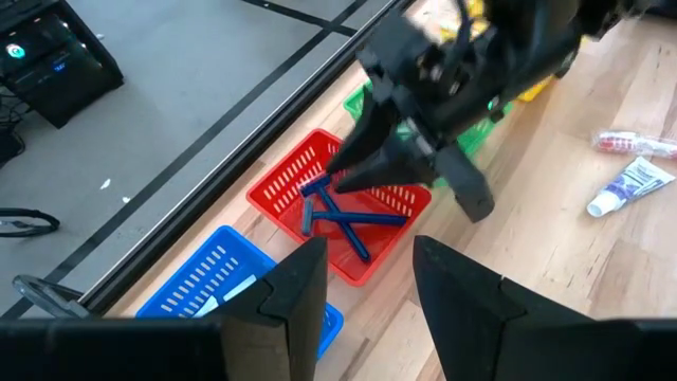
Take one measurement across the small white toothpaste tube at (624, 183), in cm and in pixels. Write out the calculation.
Actual span ≈ 2.8 cm
Edges: (620, 174), (633, 199)
Span in pixels = √((633 − 620)² + (199 − 174)²) = 28 px
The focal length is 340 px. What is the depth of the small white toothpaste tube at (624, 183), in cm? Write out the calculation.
Depth = focal length × actual span / span in pixels = 340 × 2.8 / 28 = 34.0 cm
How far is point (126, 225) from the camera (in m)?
1.50
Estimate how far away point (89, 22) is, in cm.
250.9
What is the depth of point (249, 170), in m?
0.44
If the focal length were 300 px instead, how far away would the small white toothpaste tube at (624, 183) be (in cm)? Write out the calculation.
Depth = focal length × actual span / span in pixels = 300 × 2.8 / 28 = 30.0 cm
